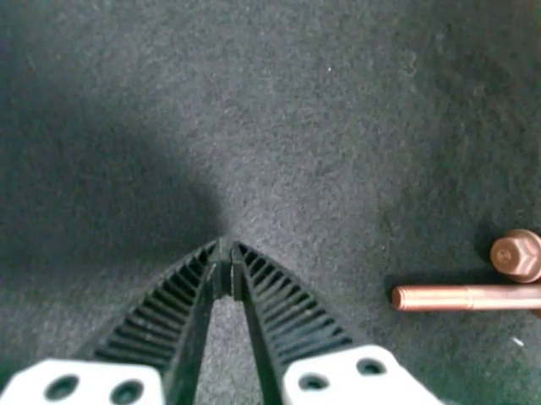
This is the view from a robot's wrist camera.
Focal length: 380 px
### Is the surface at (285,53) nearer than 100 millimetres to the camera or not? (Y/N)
N

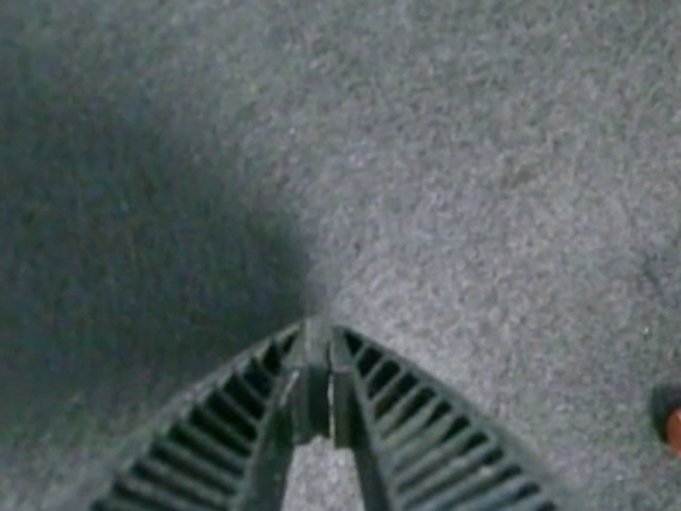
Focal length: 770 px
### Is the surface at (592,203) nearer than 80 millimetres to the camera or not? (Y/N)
N

